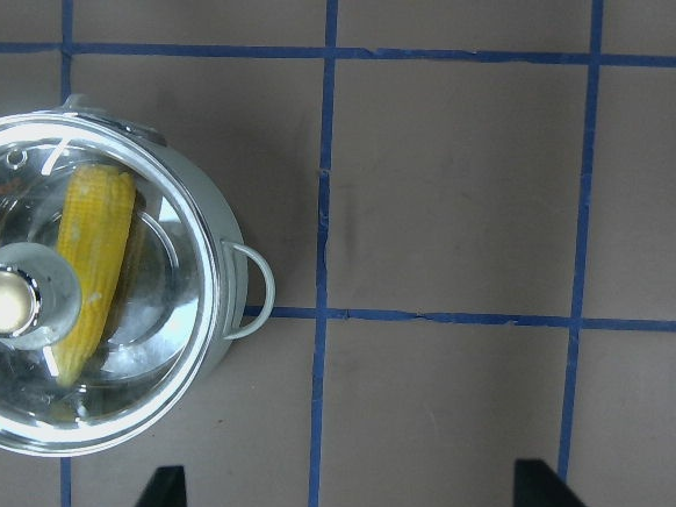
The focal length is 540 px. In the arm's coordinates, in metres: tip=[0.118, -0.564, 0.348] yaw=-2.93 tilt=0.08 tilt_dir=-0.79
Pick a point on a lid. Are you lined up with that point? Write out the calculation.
Lid: at (76, 281)
Spot straight below the gripper: (336, 329)
Offset right in the image ≈ -0.171 m
Offset up in the image ≈ 0.053 m
Image right, in the arm's axes = (cos(yaw), sin(yaw)) = (cos(-2.93), sin(-2.93)) = (-0.978, -0.210)
Image up, in the arm's axes = (-sin(yaw), cos(yaw)) = (0.210, -0.978)
Move = offset right × image right + offset up × image up = -0.171 × (-0.978, -0.210) + 0.053 × (0.210, -0.978) = (0.178, -0.016) m
Goal = tip + move = (0.118, -0.564) + (0.178, -0.016) = (0.296, -0.580) m
Distance to move = √(0.178² + (-0.016)²) = 0.179 m
Lined up (within 0.02 m)? 0.179 ≥ 0.02, so no
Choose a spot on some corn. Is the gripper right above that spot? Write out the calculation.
Corn: at (99, 202)
Spot straight below the gripper: (336, 329)
Offset right in the image ≈ -0.180 m
Offset up in the image ≈ 0.111 m
Image right, in the arm's axes = (cos(yaw), sin(yaw)) = (cos(-2.93), sin(-2.93)) = (-0.978, -0.210)
Image up, in the arm's axes = (-sin(yaw), cos(yaw)) = (0.210, -0.978)
Move = offset right × image right + offset up × image up = -0.180 × (-0.978, -0.210) + 0.111 × (0.210, -0.978) = (0.199, -0.071) m
Goal = tip + move = (0.118, -0.564) + (0.199, -0.071) = (0.317, -0.635) m
Distance to move = √(0.199² + (-0.071)²) = 0.211 m
Lined up (within 0.02 m)? 0.211 ≥ 0.02, so no
